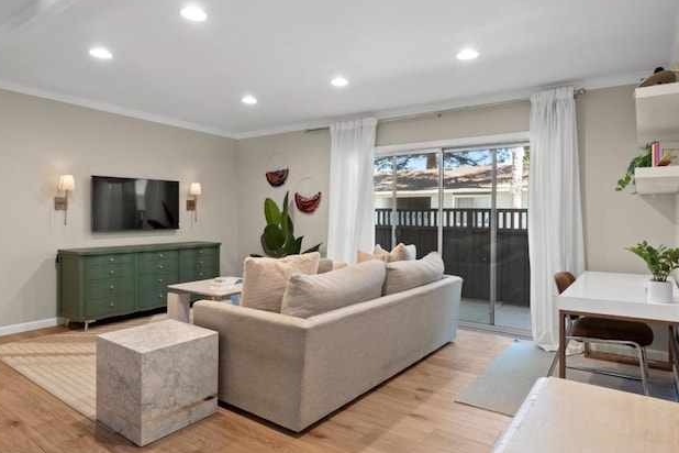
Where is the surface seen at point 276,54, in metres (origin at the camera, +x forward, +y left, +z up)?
(3.46, 0.51, 1.38)

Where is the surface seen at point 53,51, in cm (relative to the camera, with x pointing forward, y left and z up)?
(339, 225, 138)

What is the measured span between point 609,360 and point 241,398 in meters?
3.14

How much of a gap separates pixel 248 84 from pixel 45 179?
7.87ft

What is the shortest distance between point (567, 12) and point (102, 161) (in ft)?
15.8

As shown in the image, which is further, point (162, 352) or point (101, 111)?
point (101, 111)

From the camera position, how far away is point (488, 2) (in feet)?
8.60

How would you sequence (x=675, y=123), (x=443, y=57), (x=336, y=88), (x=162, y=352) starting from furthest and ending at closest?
(x=336, y=88) → (x=443, y=57) → (x=675, y=123) → (x=162, y=352)

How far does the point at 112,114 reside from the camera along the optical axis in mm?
5096

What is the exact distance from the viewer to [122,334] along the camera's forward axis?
254 centimetres

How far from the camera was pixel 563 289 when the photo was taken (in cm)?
321

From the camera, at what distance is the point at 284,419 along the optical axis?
2.42 meters

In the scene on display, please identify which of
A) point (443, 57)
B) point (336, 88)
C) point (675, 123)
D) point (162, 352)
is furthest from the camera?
point (336, 88)

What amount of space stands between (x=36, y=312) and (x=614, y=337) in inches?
205

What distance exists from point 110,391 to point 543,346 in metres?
3.62

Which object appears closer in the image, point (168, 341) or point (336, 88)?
point (168, 341)

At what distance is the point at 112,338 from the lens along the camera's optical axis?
247cm

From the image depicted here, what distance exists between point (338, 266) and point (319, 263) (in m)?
0.59

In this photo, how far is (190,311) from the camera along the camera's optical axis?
195 inches

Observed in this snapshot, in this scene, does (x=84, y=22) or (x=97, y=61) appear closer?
(x=84, y=22)

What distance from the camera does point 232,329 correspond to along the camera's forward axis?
2655 millimetres

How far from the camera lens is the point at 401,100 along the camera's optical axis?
4.83 metres

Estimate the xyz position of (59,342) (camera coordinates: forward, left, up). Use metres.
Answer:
(4.07, 2.63, -1.09)
